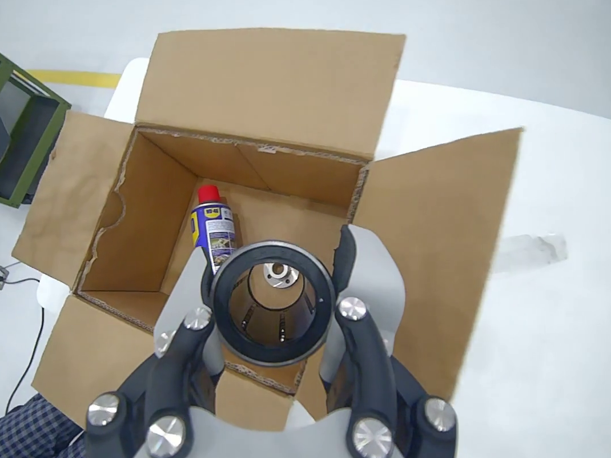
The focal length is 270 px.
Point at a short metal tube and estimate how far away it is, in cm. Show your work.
Pixel: (268, 351)
Opposite edges: (257, 242), (291, 364)
Apparent size = √((291 − 257)² + (364 − 242)²) = 127 px
Actual size ≈ 5.0 cm
Distance = focal length × actual size / apparent size = 270 × 5.0 / 127 = 10.6 cm
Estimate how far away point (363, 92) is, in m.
0.255
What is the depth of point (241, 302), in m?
0.118
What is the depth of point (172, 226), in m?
0.461
